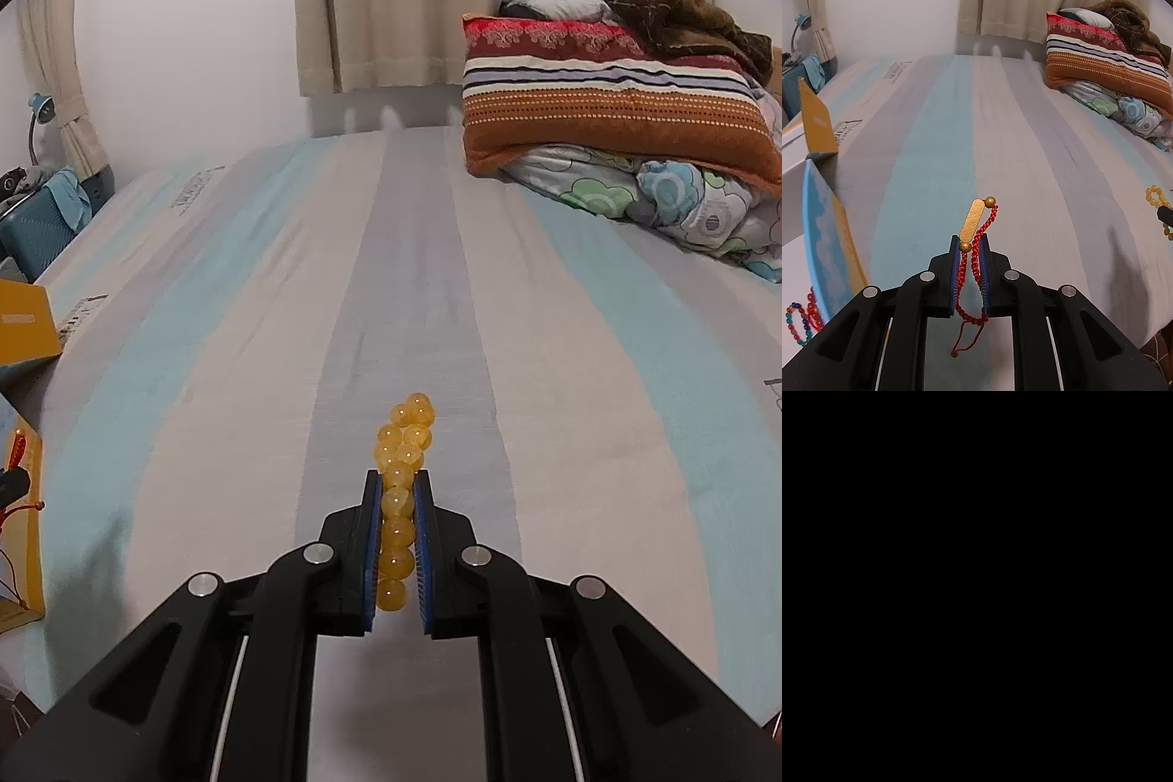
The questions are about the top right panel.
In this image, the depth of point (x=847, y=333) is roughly 3.9 centimeters.
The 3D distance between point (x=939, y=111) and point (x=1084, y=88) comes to 64.4 centimeters.
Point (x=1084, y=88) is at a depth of 61.0 centimeters.
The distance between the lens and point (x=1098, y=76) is 52.7 centimeters.
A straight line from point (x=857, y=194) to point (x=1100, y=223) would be 42.3 centimeters long.
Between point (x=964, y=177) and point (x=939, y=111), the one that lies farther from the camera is point (x=939, y=111).
